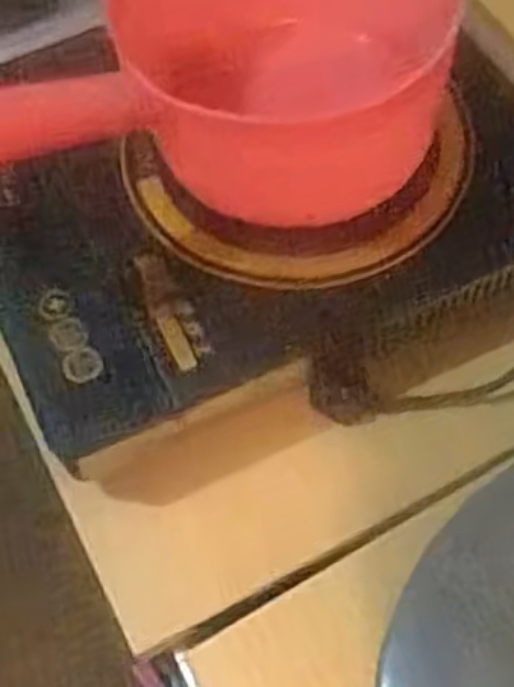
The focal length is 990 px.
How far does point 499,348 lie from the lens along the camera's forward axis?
624 millimetres

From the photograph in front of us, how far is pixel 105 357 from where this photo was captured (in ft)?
1.904

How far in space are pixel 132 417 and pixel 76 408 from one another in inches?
1.26

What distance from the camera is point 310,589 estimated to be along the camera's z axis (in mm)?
571

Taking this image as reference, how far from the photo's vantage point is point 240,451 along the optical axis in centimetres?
61.5

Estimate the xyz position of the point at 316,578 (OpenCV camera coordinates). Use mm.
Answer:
(34, 137, 573)

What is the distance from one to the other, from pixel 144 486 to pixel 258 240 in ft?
0.534

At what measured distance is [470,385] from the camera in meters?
0.622

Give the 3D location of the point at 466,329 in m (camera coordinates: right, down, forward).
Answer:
(0.132, -0.009, 0.616)

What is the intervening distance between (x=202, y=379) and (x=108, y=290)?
0.086 metres

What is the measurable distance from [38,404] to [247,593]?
0.160 meters

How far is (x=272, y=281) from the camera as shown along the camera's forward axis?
0.601m

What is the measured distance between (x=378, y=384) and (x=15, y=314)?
0.219 meters

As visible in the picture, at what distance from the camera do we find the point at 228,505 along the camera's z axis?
601 millimetres

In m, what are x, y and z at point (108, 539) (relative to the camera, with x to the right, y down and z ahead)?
(-0.085, 0.114, 0.586)

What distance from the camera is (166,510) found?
23.58 inches

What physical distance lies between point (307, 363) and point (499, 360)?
0.125 m

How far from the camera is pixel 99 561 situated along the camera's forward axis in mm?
581
